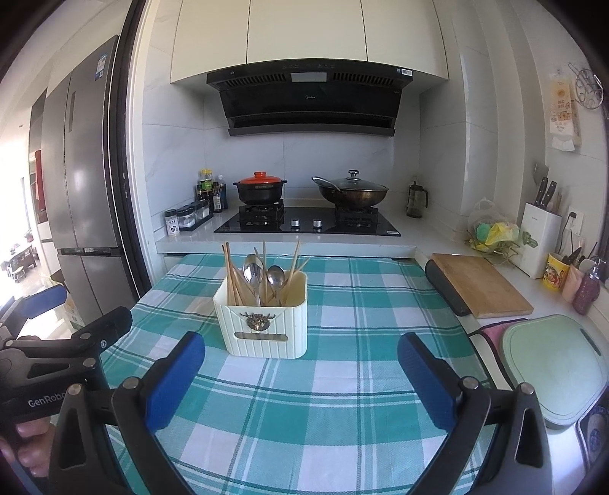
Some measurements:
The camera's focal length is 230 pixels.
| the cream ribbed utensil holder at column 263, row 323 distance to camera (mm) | 376 |
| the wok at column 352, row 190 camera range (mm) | 873 |
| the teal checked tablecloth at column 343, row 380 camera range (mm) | 367 |
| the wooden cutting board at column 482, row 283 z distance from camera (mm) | 479 |
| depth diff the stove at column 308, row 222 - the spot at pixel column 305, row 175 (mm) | -267 |
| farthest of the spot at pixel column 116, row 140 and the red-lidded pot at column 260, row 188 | red-lidded pot at column 260, row 188 |
